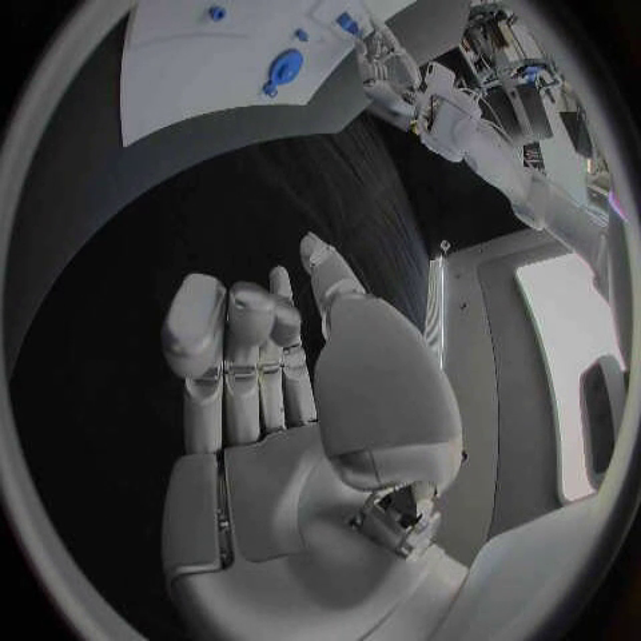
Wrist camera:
### Which is the more distant of the spot at pixel (208,148) and the spot at pixel (273,122)?
1) the spot at pixel (208,148)
2) the spot at pixel (273,122)
2

### How far away from the viewer does the spot at pixel (187,156) sit?
1) 216 mm
2) 154 mm
3) 304 mm
1

### what's the real distance the spot at pixel (187,156) to the spot at pixel (208,148)
1) 82 mm
2) 46 mm
2

